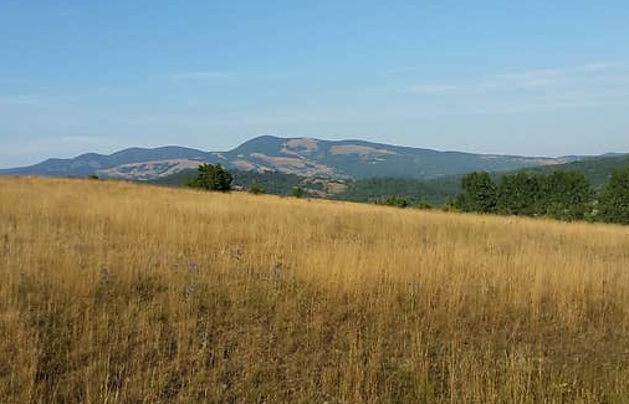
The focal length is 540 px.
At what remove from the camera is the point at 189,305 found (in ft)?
23.9

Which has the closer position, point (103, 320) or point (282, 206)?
point (103, 320)

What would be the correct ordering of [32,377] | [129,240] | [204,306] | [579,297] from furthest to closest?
[129,240]
[579,297]
[204,306]
[32,377]

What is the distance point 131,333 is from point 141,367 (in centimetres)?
82

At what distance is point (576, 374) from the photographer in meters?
6.07

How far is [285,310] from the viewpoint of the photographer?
7395 millimetres

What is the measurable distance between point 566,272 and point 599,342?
9.68 ft

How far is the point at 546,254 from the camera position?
13066 mm

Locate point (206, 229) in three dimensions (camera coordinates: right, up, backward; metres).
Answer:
(-2.74, -0.69, -14.00)

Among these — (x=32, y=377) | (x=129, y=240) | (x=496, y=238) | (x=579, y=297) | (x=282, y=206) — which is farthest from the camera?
(x=282, y=206)

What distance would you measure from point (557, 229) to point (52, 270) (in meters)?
20.2

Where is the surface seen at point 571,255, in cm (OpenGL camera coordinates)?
(639, -132, -1320)

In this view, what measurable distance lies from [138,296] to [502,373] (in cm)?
477

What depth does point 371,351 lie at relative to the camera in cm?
639

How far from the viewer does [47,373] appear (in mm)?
5527

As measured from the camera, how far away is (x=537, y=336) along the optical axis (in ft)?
23.7

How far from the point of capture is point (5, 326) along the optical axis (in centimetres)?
619

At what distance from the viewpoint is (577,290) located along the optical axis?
9074 millimetres

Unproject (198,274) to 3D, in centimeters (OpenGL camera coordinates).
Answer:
(-187, -116, -889)

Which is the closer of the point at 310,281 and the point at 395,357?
the point at 395,357

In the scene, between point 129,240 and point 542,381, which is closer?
point 542,381

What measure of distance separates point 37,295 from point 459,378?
534 cm

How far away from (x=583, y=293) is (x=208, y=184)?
38640mm
